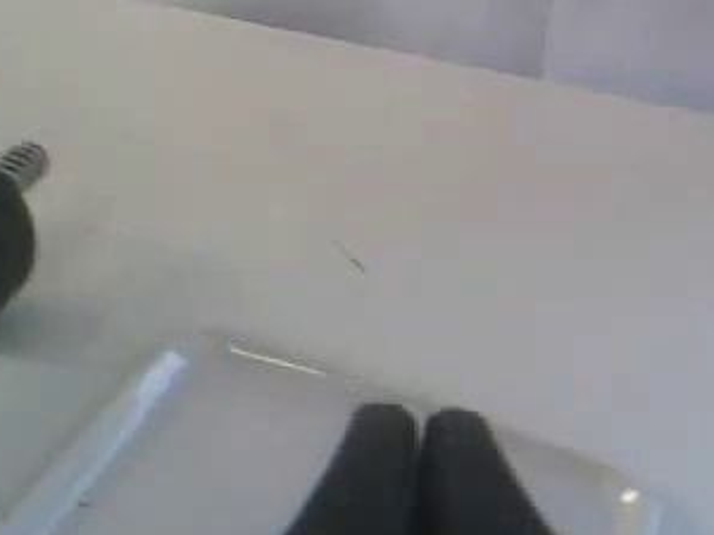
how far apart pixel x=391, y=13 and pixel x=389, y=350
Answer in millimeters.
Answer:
It's about 349 mm.
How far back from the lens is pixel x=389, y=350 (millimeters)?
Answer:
633 mm.
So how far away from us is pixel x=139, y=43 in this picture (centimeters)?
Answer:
89.6 cm or so.
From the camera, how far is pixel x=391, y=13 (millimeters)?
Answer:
I'd estimate 887 mm.
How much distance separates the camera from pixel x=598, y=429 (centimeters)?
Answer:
Approximately 59.5 cm.
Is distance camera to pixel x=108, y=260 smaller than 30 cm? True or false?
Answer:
false
